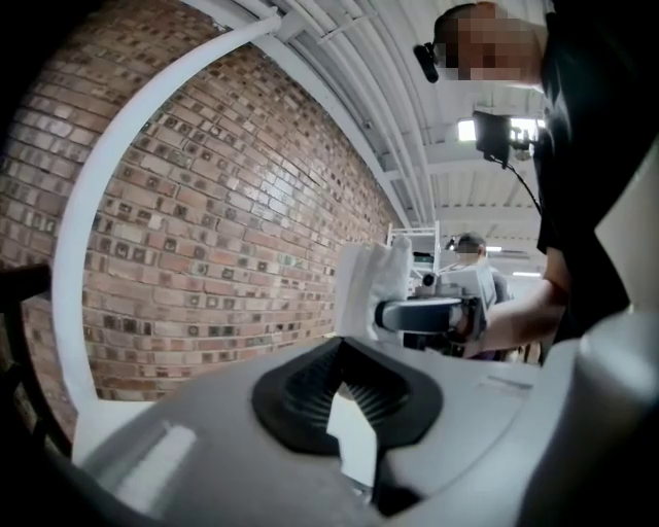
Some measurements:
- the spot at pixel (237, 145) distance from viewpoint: 0.55 meters
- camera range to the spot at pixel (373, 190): 1.69 meters
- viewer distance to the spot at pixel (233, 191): 0.58 meters
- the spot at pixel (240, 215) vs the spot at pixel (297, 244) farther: the spot at pixel (297, 244)
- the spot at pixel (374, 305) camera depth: 0.13 meters
